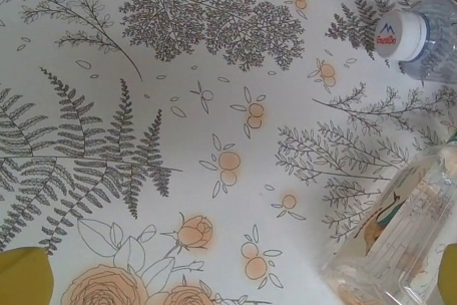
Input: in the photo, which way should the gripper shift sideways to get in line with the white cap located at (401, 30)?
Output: right
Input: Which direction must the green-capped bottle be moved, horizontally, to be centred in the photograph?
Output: left
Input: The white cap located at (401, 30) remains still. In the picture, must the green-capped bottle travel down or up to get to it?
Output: up
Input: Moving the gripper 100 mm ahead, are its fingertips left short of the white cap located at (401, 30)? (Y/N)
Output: Y
